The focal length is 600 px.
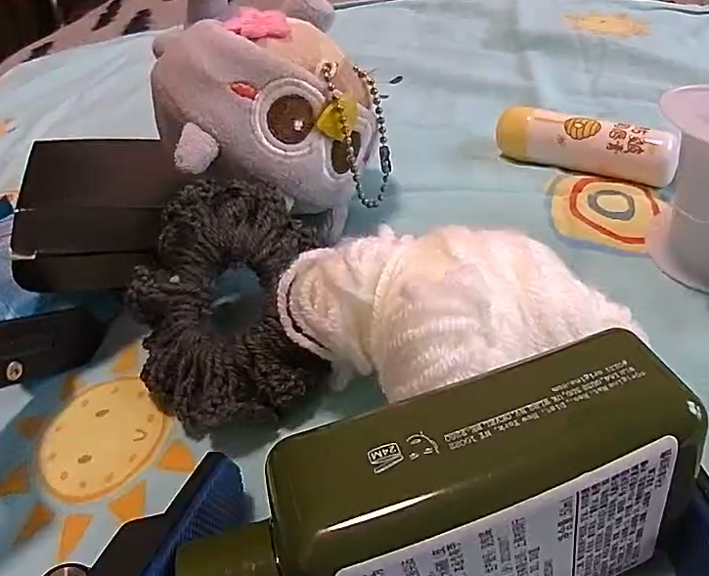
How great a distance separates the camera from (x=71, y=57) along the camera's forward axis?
50.3cm

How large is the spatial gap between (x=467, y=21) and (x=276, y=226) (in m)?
0.26

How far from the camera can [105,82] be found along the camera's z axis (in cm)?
40.7

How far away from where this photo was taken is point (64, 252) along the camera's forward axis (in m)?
0.16

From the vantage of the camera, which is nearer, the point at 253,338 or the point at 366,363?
the point at 366,363

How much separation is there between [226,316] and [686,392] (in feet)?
0.37

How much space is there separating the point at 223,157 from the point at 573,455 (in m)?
0.12

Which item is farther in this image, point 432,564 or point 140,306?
point 140,306

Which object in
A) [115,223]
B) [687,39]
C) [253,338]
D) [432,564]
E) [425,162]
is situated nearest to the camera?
[432,564]

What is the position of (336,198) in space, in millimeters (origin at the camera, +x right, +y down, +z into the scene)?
(-6, -27, 179)

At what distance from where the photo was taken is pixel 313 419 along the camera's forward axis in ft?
0.45

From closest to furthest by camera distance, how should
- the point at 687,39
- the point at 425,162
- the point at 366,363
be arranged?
the point at 366,363, the point at 425,162, the point at 687,39

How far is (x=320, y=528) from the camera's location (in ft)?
0.24

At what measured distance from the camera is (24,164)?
0.32 m

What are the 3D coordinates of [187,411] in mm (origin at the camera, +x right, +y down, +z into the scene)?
(-41, 29, 139)

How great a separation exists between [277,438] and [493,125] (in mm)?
158

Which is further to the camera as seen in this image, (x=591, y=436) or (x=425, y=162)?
(x=425, y=162)

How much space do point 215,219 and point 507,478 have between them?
4.25 inches

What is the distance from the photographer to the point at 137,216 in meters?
0.17

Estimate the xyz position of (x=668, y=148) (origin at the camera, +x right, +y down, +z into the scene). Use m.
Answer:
(0.101, -0.047, 0.174)

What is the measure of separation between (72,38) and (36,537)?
2.156 feet

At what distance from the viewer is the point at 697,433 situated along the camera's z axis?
0.07 meters

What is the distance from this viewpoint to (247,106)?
15.8 centimetres
